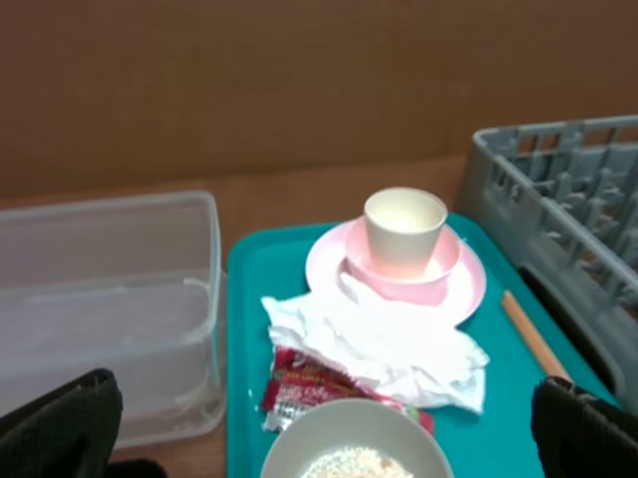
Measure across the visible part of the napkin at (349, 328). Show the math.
Physical size: about 21.9 cm
Edges: (269, 297), (484, 381)
Size in the image = sqrt((484 - 269)^2 + (381 - 297)^2) = 231 px
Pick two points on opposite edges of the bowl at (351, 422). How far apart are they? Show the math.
Physical size: about 10.5 cm
Edges: (278, 438), (432, 438)
Size in the image = 432 - 278 = 154 px
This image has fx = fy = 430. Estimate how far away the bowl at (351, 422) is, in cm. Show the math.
Depth = focal length * physical size / size in the image = 430 * 10.5 / 154 = 29.3 cm
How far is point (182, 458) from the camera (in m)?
0.323
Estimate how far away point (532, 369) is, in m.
0.377
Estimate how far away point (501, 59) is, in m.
0.625
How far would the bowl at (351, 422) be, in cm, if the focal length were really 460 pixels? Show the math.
Depth = focal length * physical size / size in the image = 460 * 10.5 / 154 = 31.4 cm
